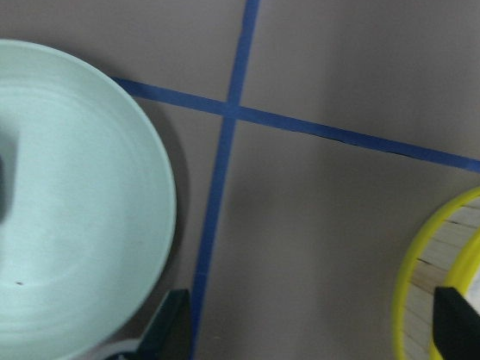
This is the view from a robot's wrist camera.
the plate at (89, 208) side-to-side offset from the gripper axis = Left 139mm.
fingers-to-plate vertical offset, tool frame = Up 10mm.
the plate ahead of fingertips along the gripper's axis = 108mm.
